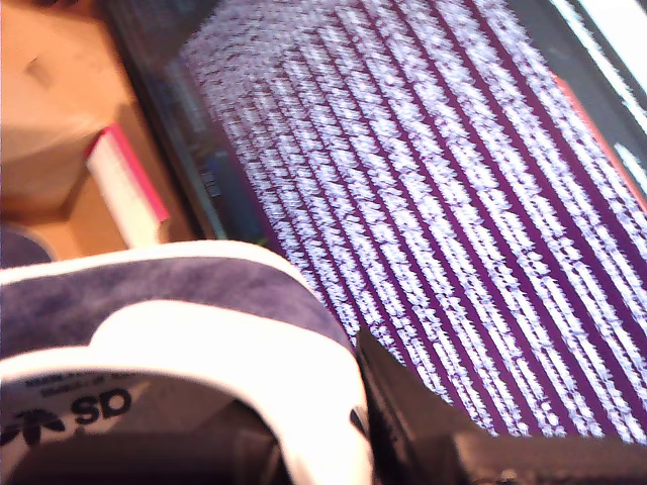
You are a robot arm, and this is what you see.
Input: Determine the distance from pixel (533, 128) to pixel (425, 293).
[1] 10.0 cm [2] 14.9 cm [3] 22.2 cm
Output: [1]
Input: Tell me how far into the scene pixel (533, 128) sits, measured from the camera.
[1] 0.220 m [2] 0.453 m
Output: [1]
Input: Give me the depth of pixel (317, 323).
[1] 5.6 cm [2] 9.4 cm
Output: [2]
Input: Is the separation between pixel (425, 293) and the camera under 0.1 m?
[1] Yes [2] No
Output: [2]
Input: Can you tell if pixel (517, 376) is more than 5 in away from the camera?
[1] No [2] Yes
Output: [2]
